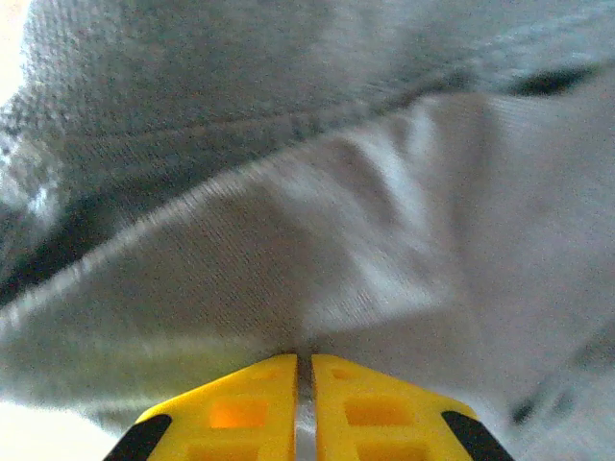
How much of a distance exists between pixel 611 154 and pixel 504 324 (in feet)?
0.161

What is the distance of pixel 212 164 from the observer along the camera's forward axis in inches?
2.93

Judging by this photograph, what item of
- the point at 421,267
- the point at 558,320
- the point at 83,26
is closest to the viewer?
the point at 83,26

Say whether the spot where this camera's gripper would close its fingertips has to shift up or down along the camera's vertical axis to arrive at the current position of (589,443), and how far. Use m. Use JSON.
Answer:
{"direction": "down", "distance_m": 0.032}

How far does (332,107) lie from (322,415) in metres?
0.057

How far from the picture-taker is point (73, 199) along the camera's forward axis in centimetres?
7.0

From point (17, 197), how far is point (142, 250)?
2.4 centimetres

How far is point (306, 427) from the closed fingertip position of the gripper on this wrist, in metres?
0.015

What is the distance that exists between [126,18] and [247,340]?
6.5cm

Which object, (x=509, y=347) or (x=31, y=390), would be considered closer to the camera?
(x=31, y=390)

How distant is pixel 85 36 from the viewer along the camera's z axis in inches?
2.50

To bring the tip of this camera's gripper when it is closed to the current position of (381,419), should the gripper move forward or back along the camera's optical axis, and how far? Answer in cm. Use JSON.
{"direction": "back", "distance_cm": 2.1}

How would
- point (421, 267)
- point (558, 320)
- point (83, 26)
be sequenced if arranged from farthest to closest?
1. point (558, 320)
2. point (421, 267)
3. point (83, 26)

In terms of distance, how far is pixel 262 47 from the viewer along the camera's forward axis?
0.225 feet

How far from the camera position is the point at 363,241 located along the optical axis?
0.266ft

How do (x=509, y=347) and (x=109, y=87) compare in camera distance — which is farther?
(x=509, y=347)

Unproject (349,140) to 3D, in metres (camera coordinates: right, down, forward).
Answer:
(0.009, -0.018, 0.075)

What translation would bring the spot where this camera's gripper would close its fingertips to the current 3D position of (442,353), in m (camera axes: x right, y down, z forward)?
(0.035, -0.004, 0.003)

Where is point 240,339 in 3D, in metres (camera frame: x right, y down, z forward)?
(-0.013, 0.023, 0.082)

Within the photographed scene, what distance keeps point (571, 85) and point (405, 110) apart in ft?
0.126

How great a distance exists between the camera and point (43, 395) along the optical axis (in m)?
0.078

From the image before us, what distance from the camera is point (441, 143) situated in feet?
0.258

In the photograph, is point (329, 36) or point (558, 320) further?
point (558, 320)

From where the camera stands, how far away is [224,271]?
0.253ft

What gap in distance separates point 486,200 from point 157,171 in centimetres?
7.2

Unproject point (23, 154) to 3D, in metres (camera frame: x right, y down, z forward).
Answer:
(-0.049, -0.014, 0.066)

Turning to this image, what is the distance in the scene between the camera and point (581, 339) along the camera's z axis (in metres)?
0.110
